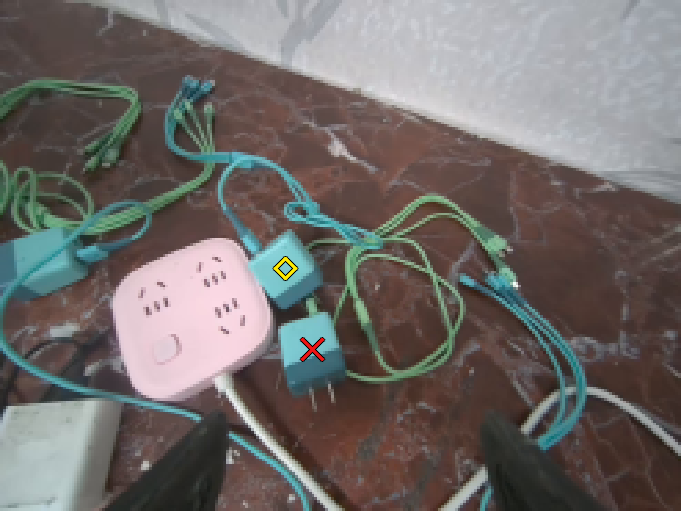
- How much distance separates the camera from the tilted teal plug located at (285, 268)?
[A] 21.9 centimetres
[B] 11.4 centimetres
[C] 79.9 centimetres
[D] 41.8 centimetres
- [A] 21.9 centimetres
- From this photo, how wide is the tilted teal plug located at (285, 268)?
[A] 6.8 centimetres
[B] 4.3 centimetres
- [B] 4.3 centimetres
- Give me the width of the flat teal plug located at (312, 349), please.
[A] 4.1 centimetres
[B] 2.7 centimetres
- [A] 4.1 centimetres
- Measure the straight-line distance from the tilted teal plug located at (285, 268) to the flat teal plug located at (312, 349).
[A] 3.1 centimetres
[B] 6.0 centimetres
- [B] 6.0 centimetres
